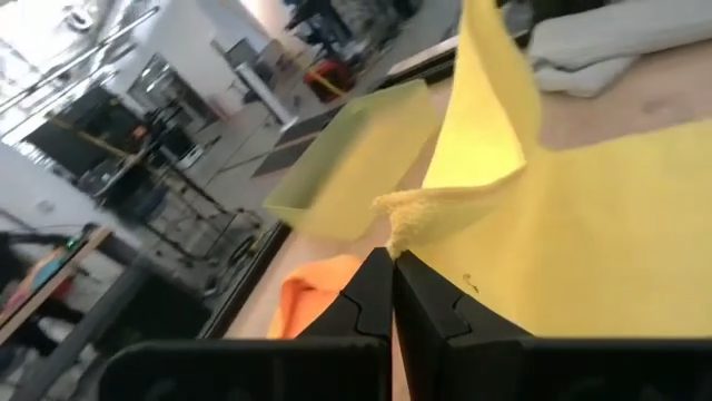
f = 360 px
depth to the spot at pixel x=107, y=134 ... 2.86 m
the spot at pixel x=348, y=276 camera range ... 0.36 m
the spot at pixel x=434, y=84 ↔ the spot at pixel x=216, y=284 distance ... 2.58 m
